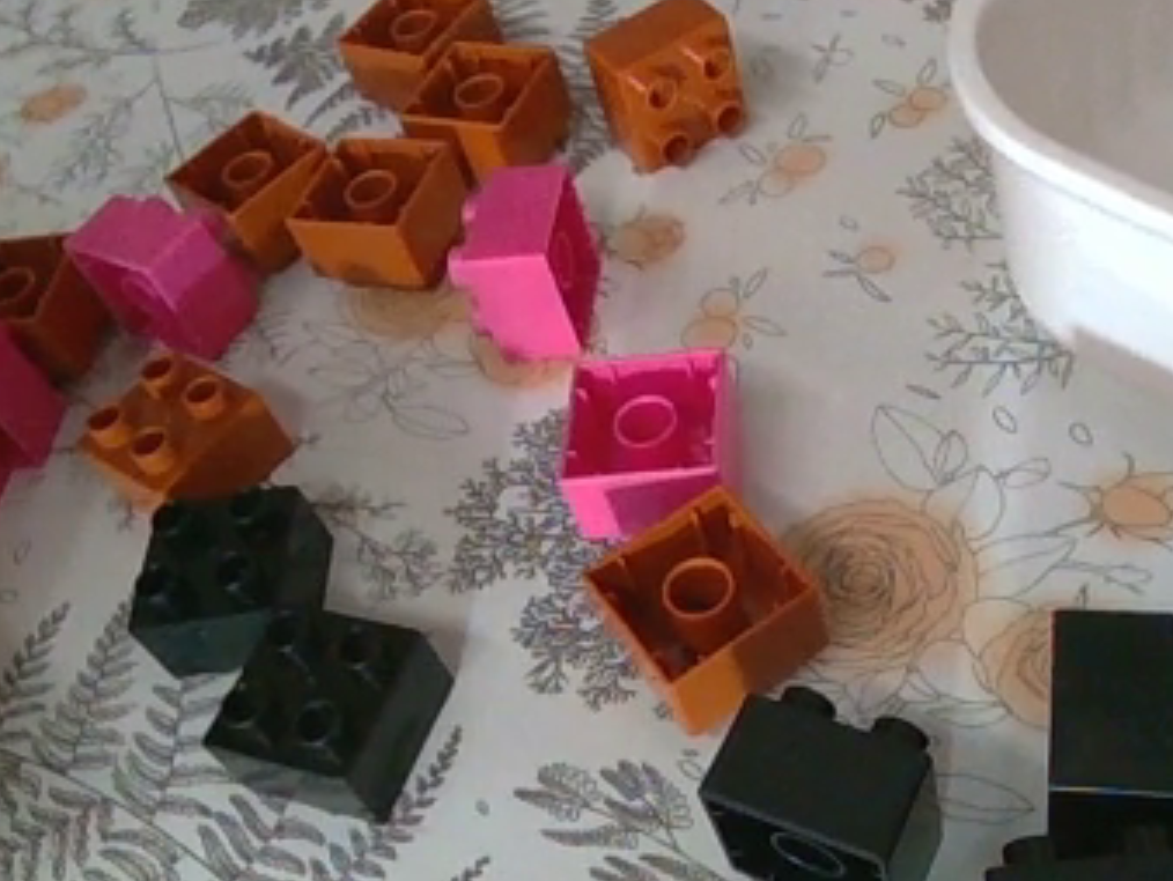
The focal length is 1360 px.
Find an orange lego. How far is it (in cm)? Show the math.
Position in the image: (720, 615)
Edges: (635, 658), (785, 558)
Size in the image = √((785 − 635)² + (658 − 558)²) = 180 px
True size ≈ 3.2 cm
Distance = focal length × true size / size in the image = 1360 × 3.2 / 180 = 24.2 cm
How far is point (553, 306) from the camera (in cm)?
29.9
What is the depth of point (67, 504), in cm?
31.6
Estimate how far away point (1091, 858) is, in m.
0.190
